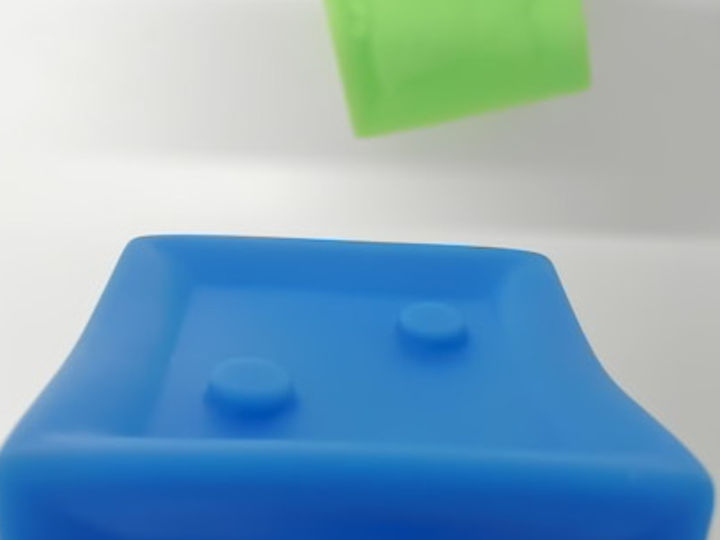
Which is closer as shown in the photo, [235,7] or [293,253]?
[293,253]

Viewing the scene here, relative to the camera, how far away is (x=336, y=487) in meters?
0.071

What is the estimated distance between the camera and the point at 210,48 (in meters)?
0.242

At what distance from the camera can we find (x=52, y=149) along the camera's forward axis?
252 millimetres

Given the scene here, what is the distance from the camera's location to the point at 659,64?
24.2cm

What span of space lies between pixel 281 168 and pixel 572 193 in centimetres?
8.3

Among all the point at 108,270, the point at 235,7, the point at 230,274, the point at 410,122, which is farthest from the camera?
the point at 108,270

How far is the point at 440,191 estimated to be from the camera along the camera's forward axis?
255 millimetres

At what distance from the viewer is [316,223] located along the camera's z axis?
0.847ft

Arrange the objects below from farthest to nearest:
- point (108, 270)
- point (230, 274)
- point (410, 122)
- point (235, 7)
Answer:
1. point (108, 270)
2. point (235, 7)
3. point (410, 122)
4. point (230, 274)

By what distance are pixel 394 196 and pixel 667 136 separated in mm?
78

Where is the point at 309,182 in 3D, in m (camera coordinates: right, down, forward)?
(-0.014, -0.025, 0.254)

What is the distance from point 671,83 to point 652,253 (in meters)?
0.049

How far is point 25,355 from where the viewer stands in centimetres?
27.3

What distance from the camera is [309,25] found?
0.788 ft

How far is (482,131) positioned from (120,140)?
0.102 metres

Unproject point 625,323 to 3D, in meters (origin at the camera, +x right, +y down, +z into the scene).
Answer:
(0.079, 0.016, 0.267)

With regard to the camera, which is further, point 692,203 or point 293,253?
point 692,203

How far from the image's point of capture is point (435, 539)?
73 mm

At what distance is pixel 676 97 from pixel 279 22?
11.1 centimetres

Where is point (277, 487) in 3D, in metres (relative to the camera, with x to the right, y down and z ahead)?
(-0.006, 0.017, 0.071)

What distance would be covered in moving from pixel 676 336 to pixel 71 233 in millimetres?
181

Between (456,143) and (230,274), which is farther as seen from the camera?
(456,143)
